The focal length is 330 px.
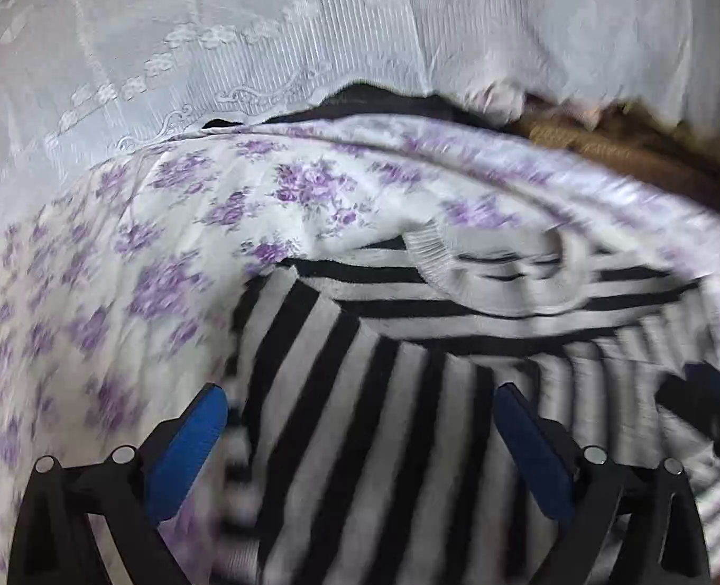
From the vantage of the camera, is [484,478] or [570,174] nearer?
[484,478]

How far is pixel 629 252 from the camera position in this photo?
0.225 meters

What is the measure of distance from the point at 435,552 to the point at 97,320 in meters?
0.275

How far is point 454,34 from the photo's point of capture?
1.071ft

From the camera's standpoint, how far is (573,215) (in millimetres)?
247

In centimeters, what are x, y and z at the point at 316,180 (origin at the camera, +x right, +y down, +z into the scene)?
(-4.0, -10.4, 28.7)

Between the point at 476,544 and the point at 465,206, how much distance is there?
0.252m

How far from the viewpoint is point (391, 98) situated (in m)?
0.414

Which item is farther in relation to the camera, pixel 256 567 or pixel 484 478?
pixel 484 478

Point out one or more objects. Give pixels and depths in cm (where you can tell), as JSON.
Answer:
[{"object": "white lace curtain", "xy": [258, 29]}, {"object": "black-and-grey striped knit sweater", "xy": [380, 426], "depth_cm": 14.8}]

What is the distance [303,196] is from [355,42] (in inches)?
10.73

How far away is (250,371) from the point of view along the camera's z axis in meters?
0.143

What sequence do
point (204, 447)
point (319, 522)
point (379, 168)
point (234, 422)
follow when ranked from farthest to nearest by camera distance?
point (379, 168) > point (234, 422) > point (319, 522) > point (204, 447)

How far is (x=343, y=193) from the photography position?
0.916ft

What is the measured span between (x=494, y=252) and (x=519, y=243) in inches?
1.11

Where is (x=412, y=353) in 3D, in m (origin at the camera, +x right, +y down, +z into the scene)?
(0.030, 0.034, 0.179)

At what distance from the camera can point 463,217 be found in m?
0.261

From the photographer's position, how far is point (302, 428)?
13.6 centimetres
